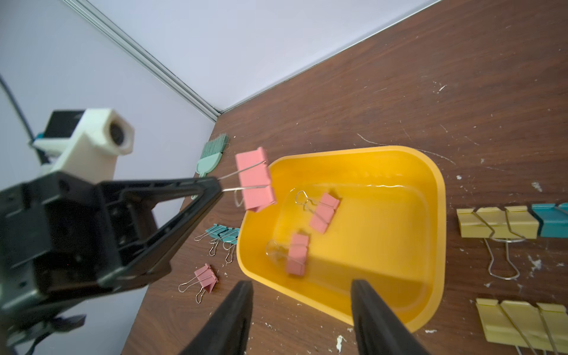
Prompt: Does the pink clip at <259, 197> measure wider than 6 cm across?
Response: No.

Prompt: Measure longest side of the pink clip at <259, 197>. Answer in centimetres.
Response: 5

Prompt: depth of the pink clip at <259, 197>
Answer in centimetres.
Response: 18

